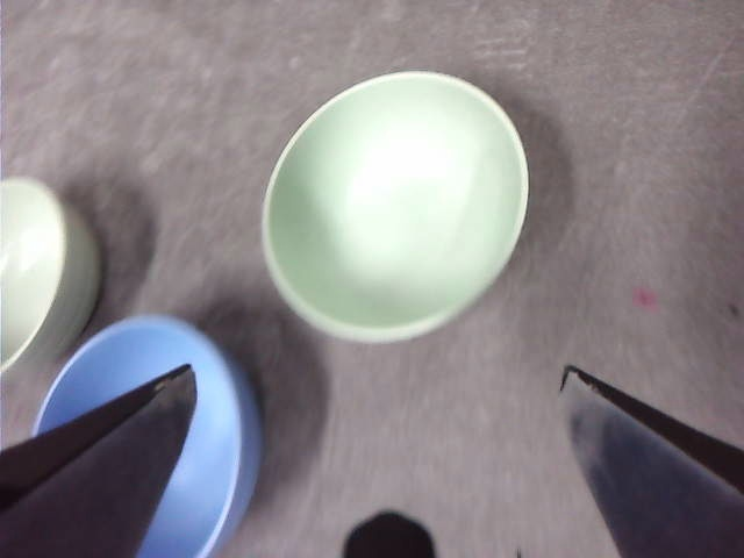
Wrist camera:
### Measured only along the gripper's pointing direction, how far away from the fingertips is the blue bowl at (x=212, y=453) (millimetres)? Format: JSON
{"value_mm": 138}

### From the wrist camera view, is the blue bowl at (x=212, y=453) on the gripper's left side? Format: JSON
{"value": true}

